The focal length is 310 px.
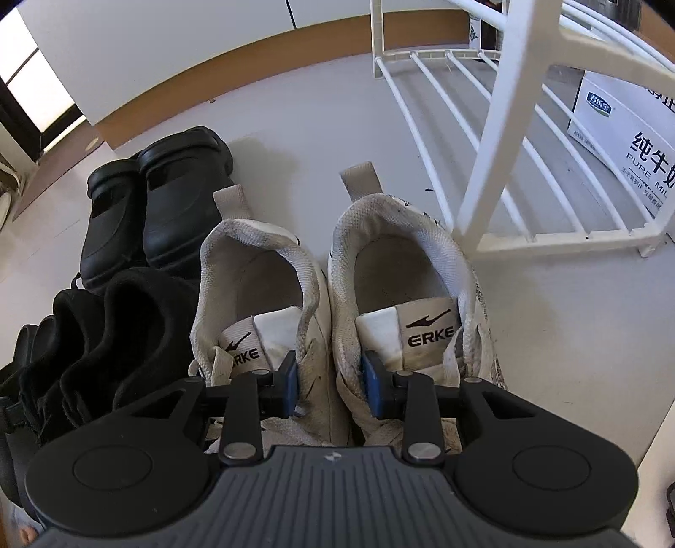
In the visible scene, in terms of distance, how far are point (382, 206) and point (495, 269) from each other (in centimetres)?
15.9

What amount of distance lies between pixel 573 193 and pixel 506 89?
268mm

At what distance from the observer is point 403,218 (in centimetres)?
16.0

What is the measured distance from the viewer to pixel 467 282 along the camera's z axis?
141 mm

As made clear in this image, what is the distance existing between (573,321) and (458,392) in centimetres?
22.5

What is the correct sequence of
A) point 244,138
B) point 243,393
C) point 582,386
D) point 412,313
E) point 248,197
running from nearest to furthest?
point 243,393 < point 412,313 < point 582,386 < point 248,197 < point 244,138

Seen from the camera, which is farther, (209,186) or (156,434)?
(209,186)

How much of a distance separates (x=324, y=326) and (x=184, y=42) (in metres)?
0.61

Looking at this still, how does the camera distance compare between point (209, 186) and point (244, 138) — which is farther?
point (244, 138)

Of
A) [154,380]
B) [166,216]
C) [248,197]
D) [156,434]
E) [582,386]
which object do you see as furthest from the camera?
[248,197]

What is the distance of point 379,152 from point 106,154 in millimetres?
674

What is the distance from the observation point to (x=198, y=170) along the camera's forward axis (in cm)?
29.4

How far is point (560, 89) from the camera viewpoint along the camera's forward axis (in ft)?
1.28

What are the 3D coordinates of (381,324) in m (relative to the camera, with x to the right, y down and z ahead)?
(0.020, 0.017, 0.136)

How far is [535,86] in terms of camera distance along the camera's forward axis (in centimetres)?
9.9

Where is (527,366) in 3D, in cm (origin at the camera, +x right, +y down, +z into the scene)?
(15.7, 6.6, 21.5)

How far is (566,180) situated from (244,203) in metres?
0.36

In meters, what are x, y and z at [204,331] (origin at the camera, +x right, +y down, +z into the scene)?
(-0.070, 0.025, 0.158)

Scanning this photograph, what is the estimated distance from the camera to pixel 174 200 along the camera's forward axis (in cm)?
27.4

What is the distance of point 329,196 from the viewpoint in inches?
13.28

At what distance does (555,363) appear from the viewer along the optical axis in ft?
0.69

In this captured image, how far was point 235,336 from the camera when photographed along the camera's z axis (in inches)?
6.12

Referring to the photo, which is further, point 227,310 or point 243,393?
point 227,310
